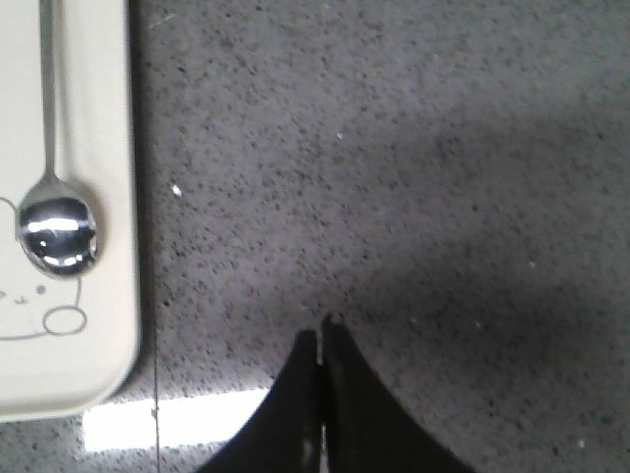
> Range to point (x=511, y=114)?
Approximately 24.1 cm
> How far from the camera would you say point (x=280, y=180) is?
Approximately 24.4 cm
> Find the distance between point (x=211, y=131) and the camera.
Approximately 24.9 cm
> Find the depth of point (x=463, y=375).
Approximately 22.8 cm
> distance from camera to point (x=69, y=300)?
Approximately 24.1 cm
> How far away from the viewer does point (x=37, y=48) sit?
Approximately 25.8 cm
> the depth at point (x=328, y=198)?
Approximately 24.1 cm
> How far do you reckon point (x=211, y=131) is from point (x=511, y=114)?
Approximately 14.5 cm
